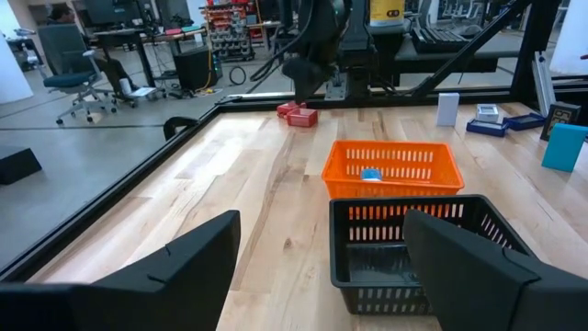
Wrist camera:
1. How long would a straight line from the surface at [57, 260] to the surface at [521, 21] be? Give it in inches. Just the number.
38.7
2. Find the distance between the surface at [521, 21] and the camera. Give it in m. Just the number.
0.685
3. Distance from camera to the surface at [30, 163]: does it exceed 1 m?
yes
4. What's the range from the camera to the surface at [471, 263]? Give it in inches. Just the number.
2.8
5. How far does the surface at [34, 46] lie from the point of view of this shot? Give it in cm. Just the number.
407.2
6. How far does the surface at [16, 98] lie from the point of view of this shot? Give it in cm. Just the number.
408.0
